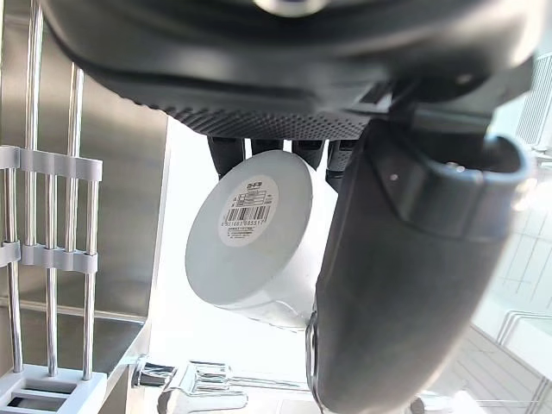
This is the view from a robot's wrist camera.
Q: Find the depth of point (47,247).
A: 21.4cm.
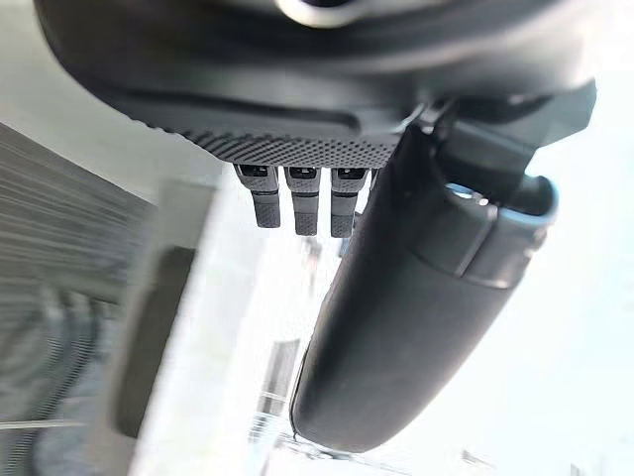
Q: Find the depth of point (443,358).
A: 6.1cm.
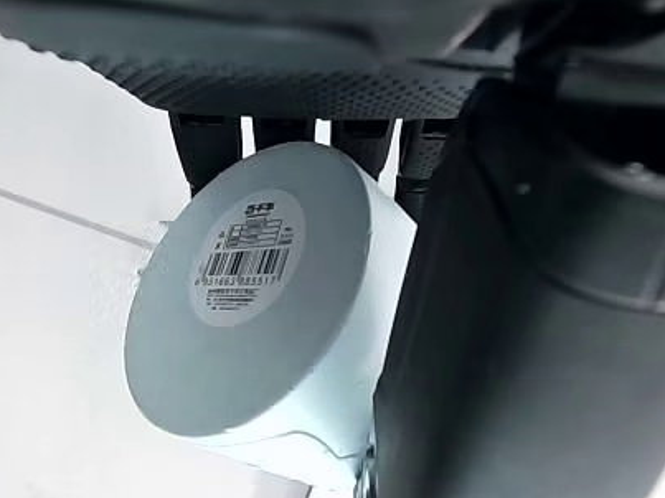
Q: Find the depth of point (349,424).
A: 8.3cm.
